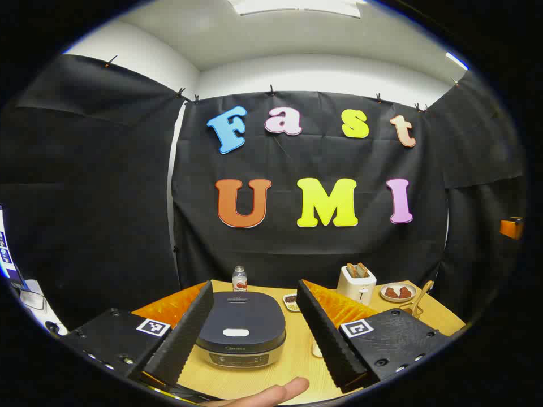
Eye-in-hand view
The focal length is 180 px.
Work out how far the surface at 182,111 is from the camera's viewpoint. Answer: about 102.9 cm
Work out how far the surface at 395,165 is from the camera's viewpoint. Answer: about 92.2 cm
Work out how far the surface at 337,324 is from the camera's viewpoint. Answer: about 7.1 cm
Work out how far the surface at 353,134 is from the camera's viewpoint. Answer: about 97.4 cm
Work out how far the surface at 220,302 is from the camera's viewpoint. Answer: about 39.1 cm
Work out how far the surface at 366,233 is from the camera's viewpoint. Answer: about 91.5 cm
